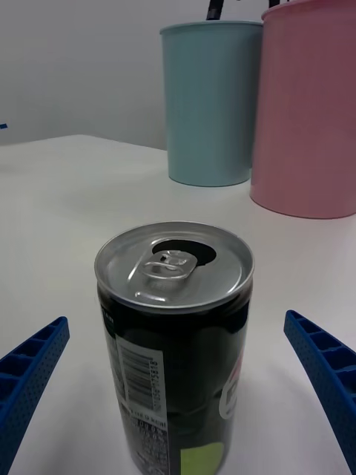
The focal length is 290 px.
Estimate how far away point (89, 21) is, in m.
1.396
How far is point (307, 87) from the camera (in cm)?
30.1
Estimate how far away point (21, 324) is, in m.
0.213
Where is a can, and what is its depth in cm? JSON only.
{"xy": [174, 317], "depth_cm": 7.8}
